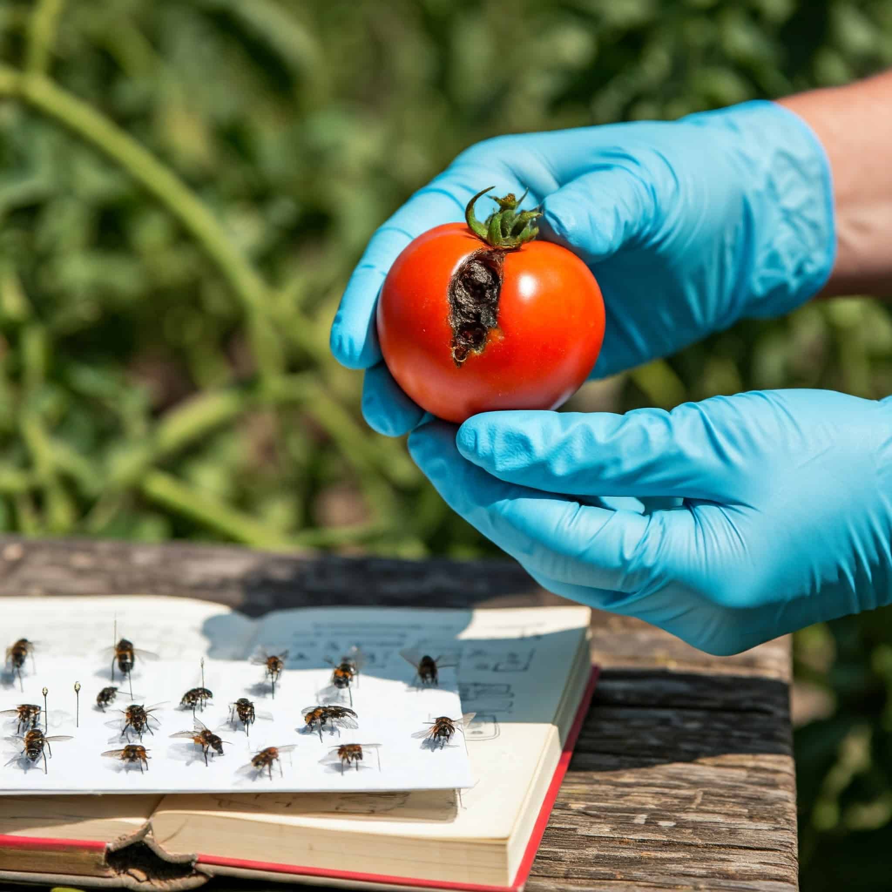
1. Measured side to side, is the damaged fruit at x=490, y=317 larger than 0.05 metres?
Yep
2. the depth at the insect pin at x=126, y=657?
20.8 inches
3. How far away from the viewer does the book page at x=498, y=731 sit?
20.2 inches
